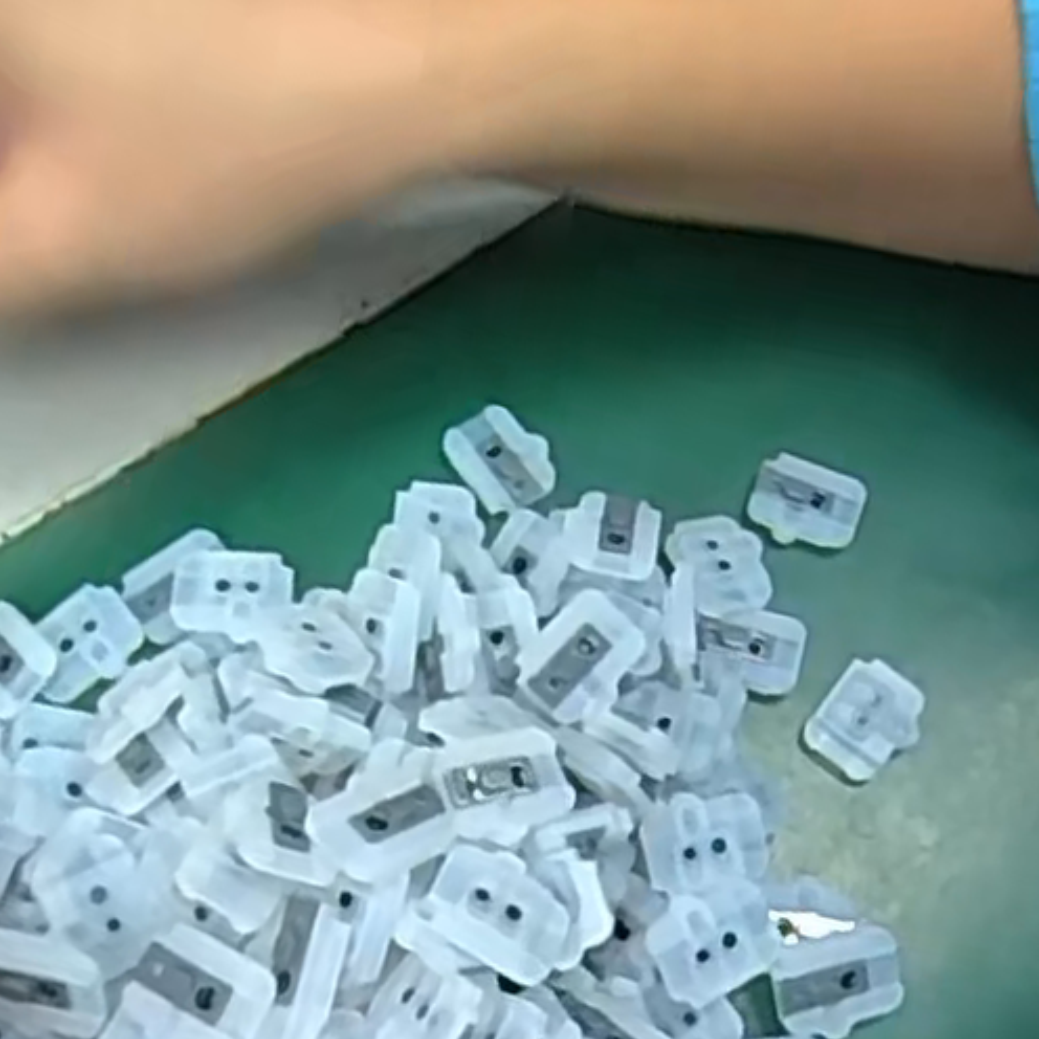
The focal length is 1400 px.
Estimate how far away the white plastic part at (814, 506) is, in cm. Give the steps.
Edge pixels: (752, 487), (859, 526)
Actual size ≈ 2.3 cm
Apparent size = √((859 − 752)² + (526 − 487)²) = 114 px
Depth = focal length × actual size / apparent size = 1400 × 2.3 / 114 = 28.2 cm
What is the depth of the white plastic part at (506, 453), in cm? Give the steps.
Edge pixels: (470, 417), (535, 503)
Actual size ≈ 2.2 cm
Apparent size = √((535 − 470)² + (503 − 417)²) = 108 px
Depth = focal length × actual size / apparent size = 1400 × 2.2 / 108 = 28.5 cm
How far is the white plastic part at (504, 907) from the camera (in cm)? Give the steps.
Edge pixels: (436, 872), (564, 947)
Actual size ≈ 2.3 cm
Apparent size = √((564 − 436)² + (947 − 872)²) = 148 px
Depth = focal length × actual size / apparent size = 1400 × 2.3 / 148 = 21.8 cm
